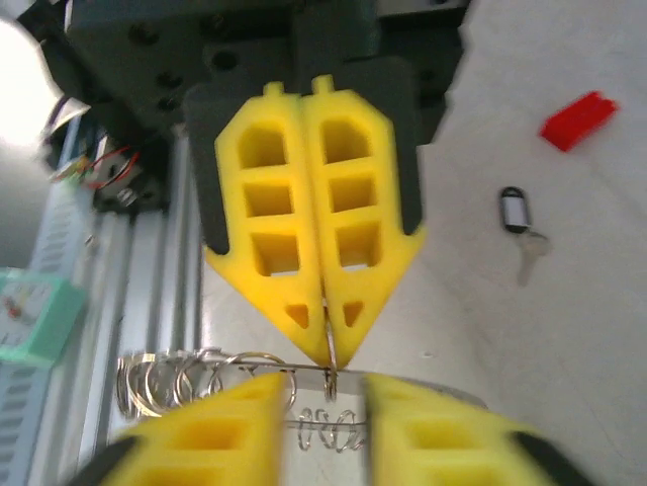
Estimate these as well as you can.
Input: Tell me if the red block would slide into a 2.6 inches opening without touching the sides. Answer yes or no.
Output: Yes
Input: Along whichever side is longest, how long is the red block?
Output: 2.5 inches
